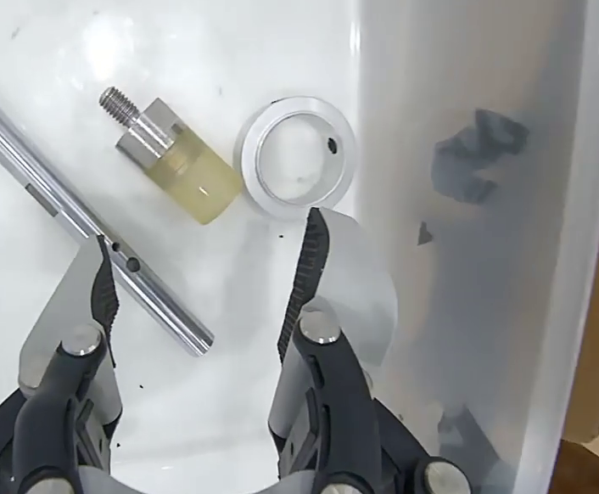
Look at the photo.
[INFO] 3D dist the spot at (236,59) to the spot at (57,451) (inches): 6.0
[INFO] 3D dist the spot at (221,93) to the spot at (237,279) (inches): 3.2
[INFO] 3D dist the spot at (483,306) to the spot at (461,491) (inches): 3.6
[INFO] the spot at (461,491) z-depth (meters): 0.076
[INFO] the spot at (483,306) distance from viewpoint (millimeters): 158
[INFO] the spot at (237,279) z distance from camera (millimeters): 187
